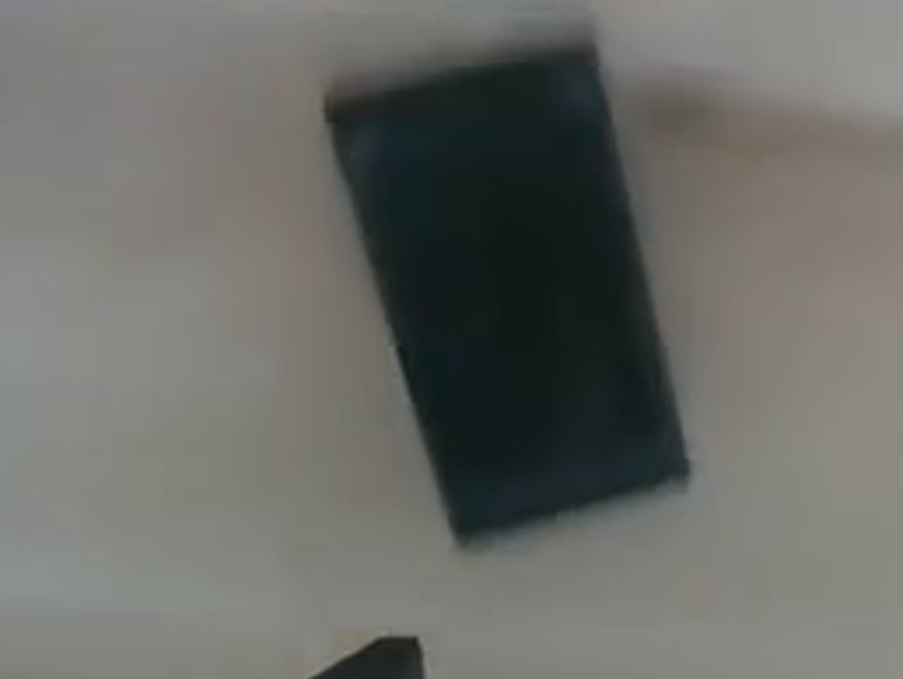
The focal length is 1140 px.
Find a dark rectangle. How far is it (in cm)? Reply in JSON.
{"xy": [477, 145], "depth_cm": 13.9}
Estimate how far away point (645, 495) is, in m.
0.172
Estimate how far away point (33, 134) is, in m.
0.144
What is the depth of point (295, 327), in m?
0.157
